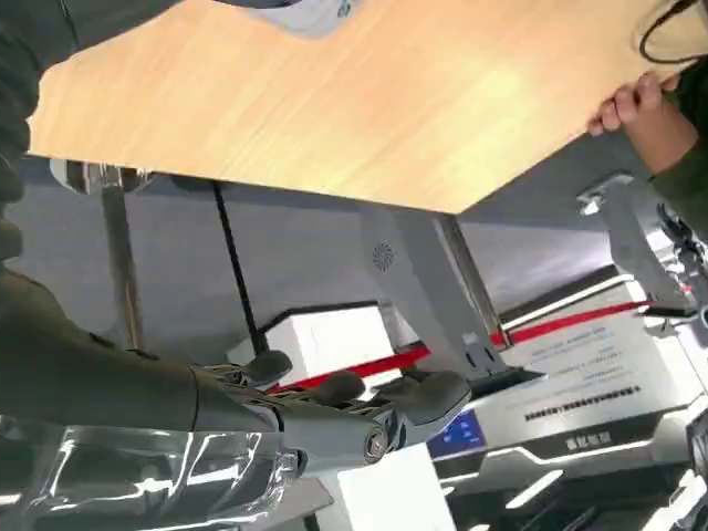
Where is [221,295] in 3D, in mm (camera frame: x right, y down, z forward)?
(-816, 188, 2933)

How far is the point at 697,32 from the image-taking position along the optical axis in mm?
460

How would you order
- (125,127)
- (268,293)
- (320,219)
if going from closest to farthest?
(125,127), (320,219), (268,293)

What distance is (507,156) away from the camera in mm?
592

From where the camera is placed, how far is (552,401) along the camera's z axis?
22.015ft

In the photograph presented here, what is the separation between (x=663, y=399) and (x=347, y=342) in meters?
4.435

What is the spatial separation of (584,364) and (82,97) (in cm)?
708.6

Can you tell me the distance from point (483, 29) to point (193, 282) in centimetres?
246.4

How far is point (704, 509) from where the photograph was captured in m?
3.795

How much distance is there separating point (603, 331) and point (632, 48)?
6630mm

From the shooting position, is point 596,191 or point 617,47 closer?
point 617,47

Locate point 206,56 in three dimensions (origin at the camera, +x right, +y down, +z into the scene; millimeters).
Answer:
(-95, -134, 305)

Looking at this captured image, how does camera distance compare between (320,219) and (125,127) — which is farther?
(320,219)

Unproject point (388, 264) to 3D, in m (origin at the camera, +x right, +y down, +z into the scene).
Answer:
(0.113, -0.001, 1.571)

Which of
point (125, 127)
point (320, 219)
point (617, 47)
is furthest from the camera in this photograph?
point (320, 219)

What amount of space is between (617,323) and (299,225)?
5.372 m

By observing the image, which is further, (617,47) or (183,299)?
(183,299)

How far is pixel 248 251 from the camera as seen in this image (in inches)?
96.89

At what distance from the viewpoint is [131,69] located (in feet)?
0.963

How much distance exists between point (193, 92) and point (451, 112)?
24.8 centimetres

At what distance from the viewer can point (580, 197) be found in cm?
337.6

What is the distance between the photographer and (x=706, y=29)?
461 mm

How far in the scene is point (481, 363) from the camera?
140.8cm
